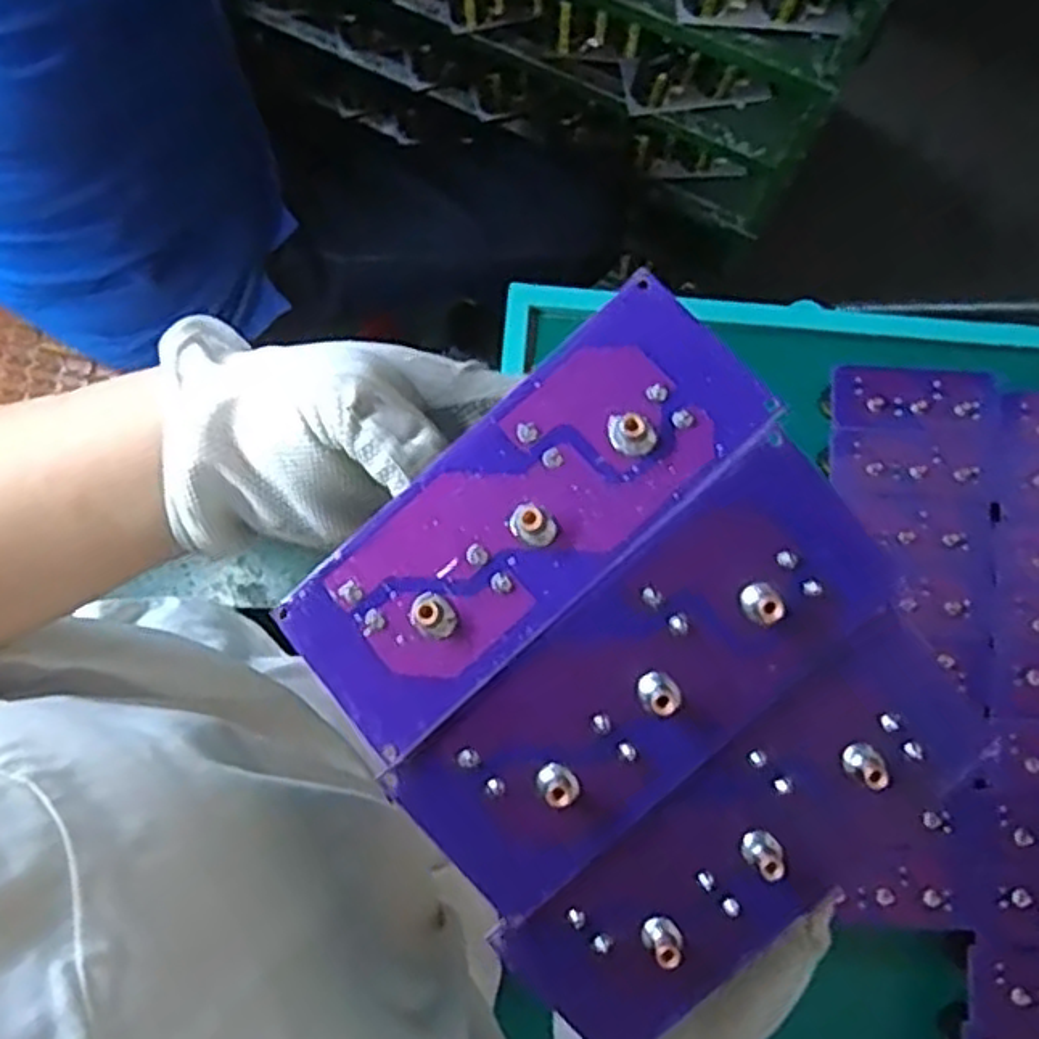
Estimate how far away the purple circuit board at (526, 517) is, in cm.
24.2
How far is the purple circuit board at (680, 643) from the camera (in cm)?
23.8
